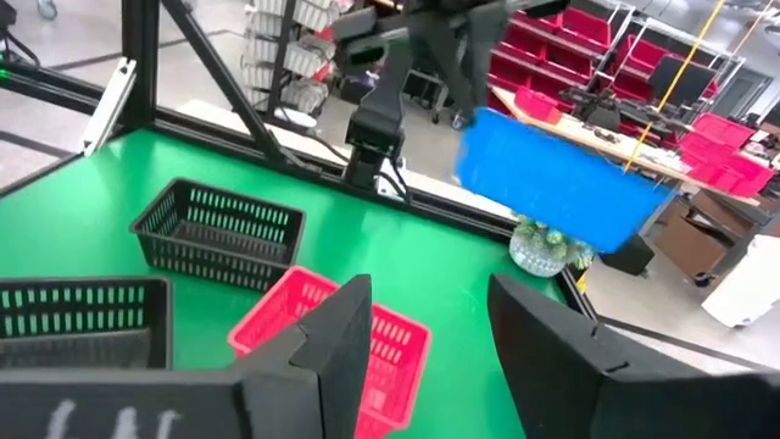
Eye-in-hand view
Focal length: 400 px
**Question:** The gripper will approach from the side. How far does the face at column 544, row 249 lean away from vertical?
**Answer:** 21 deg.

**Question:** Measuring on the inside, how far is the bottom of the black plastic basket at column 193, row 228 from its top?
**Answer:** 5cm.

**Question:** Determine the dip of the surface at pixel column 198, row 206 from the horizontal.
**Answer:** 76 deg.

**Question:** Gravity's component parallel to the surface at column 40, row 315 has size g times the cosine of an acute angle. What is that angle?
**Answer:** 12 deg.

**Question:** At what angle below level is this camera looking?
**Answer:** 31 deg.

